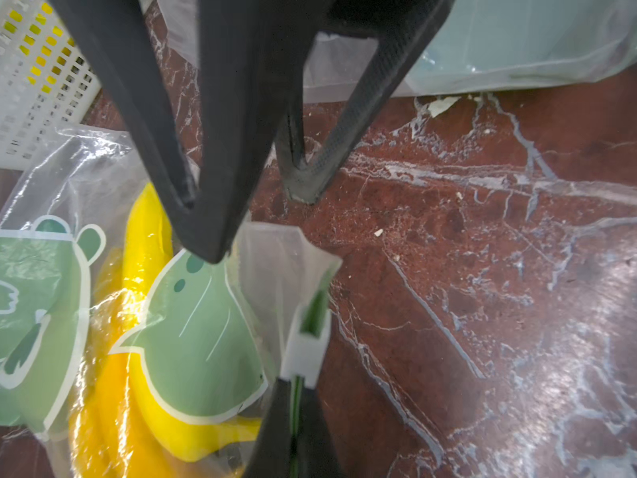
Depth estimate for the bag at 200,351, please.
(a) 25 cm (b) 15 cm
(b) 15 cm
Find the distance between the surface at 393,165 and the camera.
(a) 17 cm (b) 10 cm
(a) 17 cm
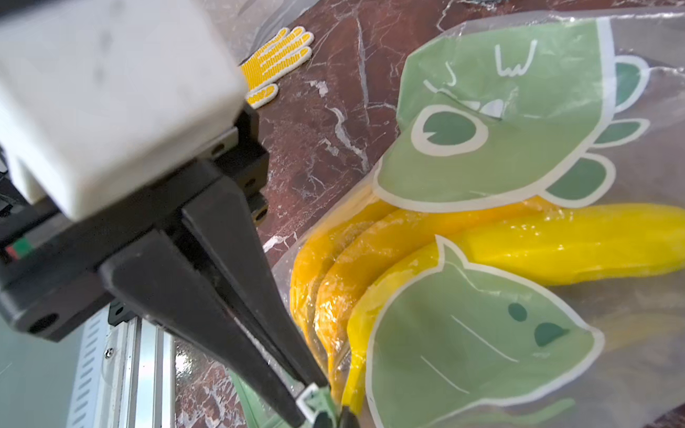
Depth estimate for the bench at 385,16, please.
(a) 32 cm (b) 46 cm (c) 93 cm (d) 65 cm
(b) 46 cm
Find the distance between the surface at 22,236 and the camera.
(a) 5 cm (b) 10 cm (c) 44 cm (d) 21 cm
(b) 10 cm
